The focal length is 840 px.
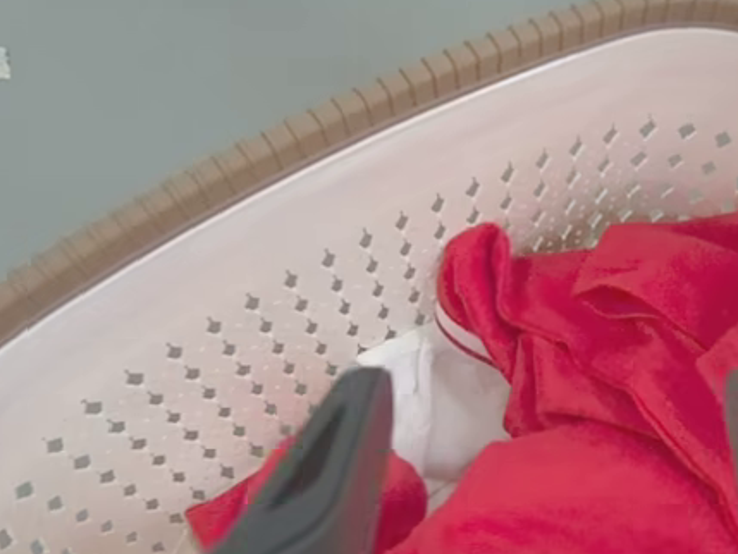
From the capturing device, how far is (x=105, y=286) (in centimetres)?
24.1

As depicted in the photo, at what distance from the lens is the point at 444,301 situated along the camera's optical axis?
0.930 ft

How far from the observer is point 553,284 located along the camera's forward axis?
0.27 metres

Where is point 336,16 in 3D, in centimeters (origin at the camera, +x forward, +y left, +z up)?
(45.1, 1.4, 13.2)

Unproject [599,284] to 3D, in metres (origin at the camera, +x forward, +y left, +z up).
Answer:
(0.255, -0.071, -0.002)

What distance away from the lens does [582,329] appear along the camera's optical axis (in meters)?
0.26

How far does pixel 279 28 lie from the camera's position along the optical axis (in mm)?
458

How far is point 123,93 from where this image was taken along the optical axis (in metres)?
0.46

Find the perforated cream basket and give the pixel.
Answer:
[167,193]

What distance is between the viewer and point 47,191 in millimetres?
433

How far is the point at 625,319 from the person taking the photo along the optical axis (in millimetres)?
252
